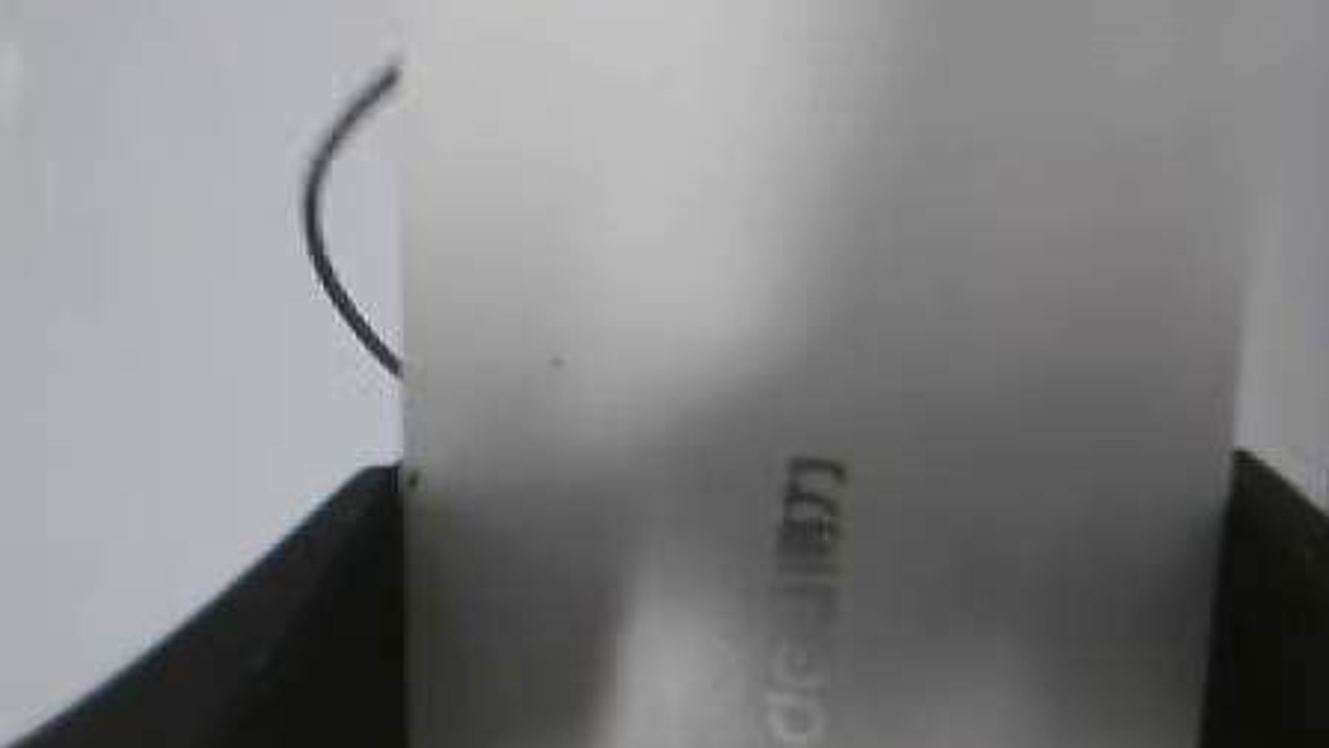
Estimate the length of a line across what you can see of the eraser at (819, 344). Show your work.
Physical size: about 6.1 cm
Edge pixels: (403, 332), (1234, 357)
Apparent size = sqrt((1234 - 403)^2 + (357 - 332)^2) = 831 px
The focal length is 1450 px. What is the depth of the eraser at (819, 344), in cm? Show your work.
Depth = focal length * physical size / apparent size = 1450 * 6.1 / 831 = 10.6 cm
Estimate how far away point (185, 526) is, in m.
0.25
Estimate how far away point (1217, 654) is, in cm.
10.6
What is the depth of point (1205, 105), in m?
0.10
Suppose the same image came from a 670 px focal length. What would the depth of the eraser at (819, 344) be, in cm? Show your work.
Depth = focal length * physical size / apparent size = 670 * 6.1 / 831 = 4.9 cm
